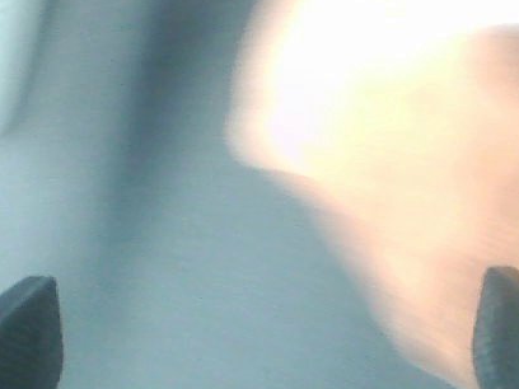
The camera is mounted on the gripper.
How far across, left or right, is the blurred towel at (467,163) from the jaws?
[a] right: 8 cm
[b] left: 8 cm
a
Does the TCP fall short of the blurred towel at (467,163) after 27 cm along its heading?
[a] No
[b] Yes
a
